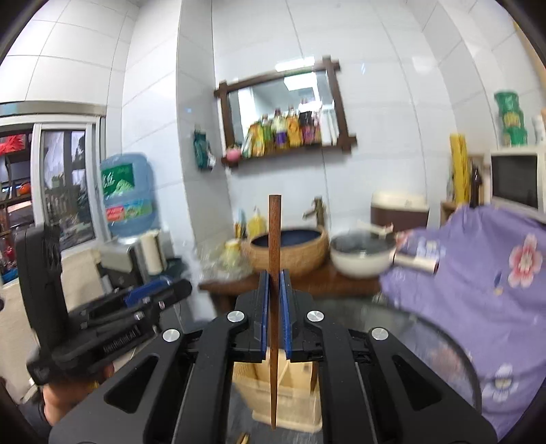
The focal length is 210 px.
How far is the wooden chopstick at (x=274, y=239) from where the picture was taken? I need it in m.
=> 0.121 m.
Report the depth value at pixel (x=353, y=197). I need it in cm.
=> 108.8 cm.
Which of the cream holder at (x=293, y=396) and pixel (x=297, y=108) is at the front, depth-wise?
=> The cream holder at (x=293, y=396).
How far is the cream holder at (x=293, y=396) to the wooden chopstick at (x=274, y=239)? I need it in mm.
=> 232 mm.
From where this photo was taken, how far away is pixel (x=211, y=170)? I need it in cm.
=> 111.4 cm.
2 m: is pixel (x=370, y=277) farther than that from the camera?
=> No.
